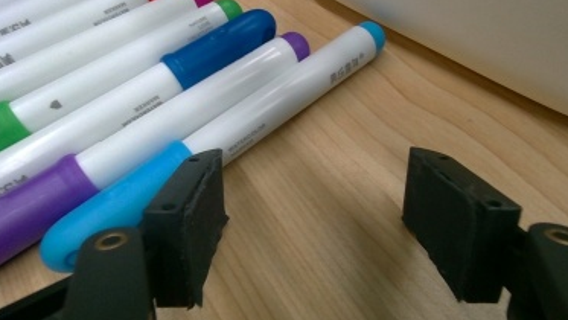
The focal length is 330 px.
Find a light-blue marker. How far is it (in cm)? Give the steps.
Position in the image: (270, 98)
Endpoints: (41, 253), (375, 24)
Size in the image = sqrt((375 - 41)^2 + (253 - 24)^2) = 405 px
Actual size: about 13.2 cm
Distance from the camera = focal length * actual size / size in the image = 330 * 13.2 / 405 = 10.8 cm
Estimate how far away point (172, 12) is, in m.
0.132
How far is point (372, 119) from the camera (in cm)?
12.5
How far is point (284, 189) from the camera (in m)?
0.111
